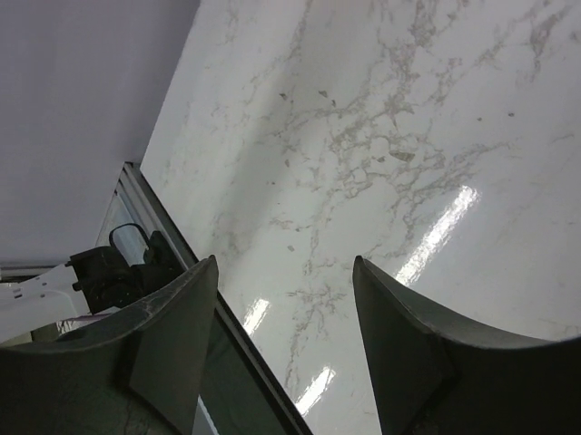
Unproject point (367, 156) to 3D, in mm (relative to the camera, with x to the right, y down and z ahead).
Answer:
(80, -64, 363)

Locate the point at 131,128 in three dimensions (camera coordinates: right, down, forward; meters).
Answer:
(-0.322, -0.184, 0.720)

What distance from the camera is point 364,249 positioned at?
360 mm

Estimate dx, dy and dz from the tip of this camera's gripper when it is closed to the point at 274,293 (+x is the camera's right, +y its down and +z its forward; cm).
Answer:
(-1.6, 7.2, 29.3)

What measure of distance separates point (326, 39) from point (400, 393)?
40.5 centimetres

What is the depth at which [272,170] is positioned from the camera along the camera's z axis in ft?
1.495

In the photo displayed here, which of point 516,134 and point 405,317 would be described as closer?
point 405,317

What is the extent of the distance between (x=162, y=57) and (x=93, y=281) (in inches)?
17.01

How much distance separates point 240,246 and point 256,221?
0.157 ft

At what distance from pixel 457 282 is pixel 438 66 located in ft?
0.631

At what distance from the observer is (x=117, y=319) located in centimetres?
8.6

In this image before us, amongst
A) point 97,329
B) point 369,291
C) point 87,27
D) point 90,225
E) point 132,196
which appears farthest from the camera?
point 90,225

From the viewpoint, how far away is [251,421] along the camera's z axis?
45.5 centimetres

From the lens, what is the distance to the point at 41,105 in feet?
1.980

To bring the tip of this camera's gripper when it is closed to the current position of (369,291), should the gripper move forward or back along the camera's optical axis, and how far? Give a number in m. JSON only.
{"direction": "back", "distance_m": 0.026}

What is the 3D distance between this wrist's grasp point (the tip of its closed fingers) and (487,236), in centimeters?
21.1

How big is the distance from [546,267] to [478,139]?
0.369ft

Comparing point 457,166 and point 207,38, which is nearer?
point 457,166

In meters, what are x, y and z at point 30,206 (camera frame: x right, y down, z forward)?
(-0.517, -0.025, 0.702)

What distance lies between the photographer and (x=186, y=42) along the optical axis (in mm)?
619

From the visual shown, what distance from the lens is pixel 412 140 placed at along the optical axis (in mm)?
331

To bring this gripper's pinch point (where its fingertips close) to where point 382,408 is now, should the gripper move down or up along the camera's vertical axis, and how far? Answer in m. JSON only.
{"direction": "down", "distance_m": 0.038}

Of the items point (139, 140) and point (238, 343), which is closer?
point (238, 343)

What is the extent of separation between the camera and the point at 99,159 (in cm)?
72.4

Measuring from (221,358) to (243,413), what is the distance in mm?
79

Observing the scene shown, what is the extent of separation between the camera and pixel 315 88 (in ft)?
1.358

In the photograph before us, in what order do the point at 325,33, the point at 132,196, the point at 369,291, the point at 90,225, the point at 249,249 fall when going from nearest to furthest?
the point at 369,291 → the point at 325,33 → the point at 249,249 → the point at 132,196 → the point at 90,225
